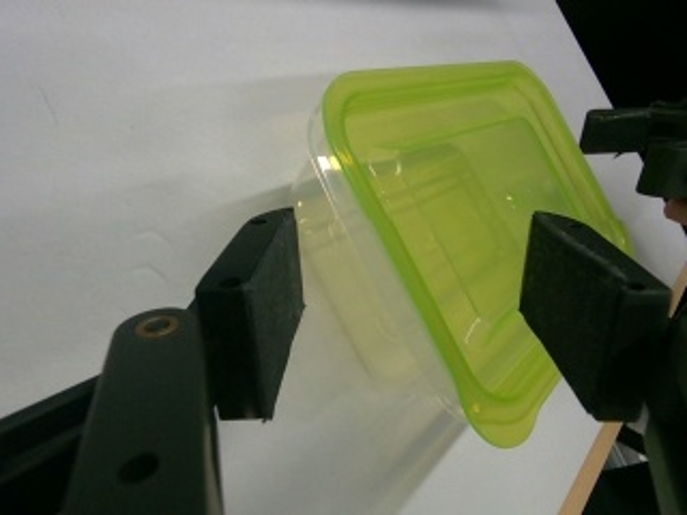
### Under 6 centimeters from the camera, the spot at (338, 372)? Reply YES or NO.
NO

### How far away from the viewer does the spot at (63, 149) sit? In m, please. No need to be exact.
0.13 meters

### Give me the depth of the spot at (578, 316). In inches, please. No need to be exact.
3 inches

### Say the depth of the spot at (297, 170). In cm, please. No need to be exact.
18 centimeters

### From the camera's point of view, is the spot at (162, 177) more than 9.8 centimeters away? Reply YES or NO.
YES

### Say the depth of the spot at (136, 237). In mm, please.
135 millimeters

